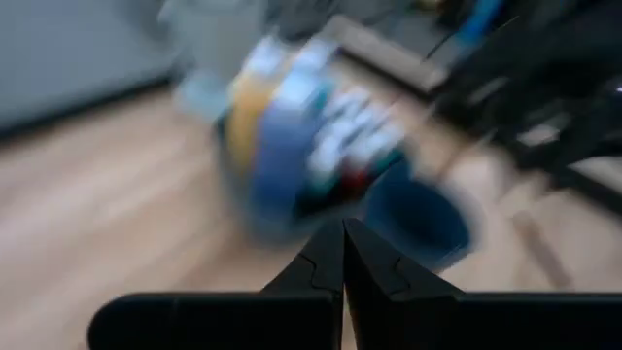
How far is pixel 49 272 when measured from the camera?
259mm

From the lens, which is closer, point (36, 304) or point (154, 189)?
point (36, 304)

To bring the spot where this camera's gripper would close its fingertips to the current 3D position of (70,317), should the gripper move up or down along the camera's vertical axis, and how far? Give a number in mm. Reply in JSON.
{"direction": "down", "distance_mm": 90}

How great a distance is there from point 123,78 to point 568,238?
66.5 centimetres

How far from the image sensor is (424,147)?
515 millimetres

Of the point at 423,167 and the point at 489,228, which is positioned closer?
the point at 489,228

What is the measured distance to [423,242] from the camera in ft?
0.86

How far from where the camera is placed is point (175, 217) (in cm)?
32.2

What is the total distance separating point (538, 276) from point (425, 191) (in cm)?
24.0

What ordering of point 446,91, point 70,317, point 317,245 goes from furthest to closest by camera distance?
point 446,91
point 70,317
point 317,245

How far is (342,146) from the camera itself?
307 millimetres

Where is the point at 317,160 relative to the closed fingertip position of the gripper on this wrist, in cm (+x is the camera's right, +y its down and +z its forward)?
(-0.7, -3.4, 17.6)

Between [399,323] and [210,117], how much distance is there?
432mm

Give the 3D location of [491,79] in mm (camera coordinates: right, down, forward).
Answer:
(162, -90, 284)

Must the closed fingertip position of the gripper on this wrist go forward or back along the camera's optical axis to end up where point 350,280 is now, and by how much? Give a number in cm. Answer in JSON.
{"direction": "back", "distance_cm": 2.3}

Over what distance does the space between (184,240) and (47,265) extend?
108 mm

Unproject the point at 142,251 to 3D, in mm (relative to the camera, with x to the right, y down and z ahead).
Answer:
(-159, 68, 290)

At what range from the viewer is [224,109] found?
1.462ft

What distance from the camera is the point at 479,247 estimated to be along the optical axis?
0.39 metres

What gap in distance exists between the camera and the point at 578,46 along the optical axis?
0.787 ft

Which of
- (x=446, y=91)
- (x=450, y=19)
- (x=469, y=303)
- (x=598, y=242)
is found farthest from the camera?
(x=450, y=19)

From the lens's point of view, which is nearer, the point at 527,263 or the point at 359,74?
the point at 527,263

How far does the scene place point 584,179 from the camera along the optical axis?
0.55 meters

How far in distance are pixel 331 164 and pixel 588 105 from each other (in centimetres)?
22.4

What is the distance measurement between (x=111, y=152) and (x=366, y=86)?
44.8cm

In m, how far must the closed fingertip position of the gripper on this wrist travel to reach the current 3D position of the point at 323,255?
0.04

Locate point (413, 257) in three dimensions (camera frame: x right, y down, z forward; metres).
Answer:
(0.071, 0.056, 0.223)
